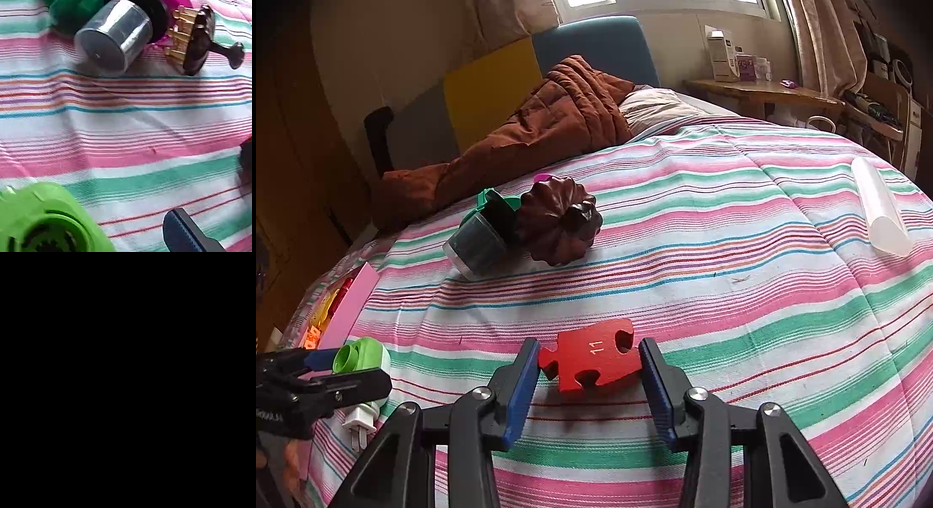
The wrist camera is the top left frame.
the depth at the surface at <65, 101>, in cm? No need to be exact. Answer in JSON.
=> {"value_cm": 16}
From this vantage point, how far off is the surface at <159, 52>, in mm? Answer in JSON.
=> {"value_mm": 230}
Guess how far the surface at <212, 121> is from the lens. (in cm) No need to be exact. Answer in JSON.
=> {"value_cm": 21}
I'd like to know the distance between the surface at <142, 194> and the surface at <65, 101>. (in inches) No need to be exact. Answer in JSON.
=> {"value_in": 3}
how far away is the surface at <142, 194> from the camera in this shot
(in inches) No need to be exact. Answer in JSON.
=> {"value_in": 6}
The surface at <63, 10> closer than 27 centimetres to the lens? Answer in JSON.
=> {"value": true}
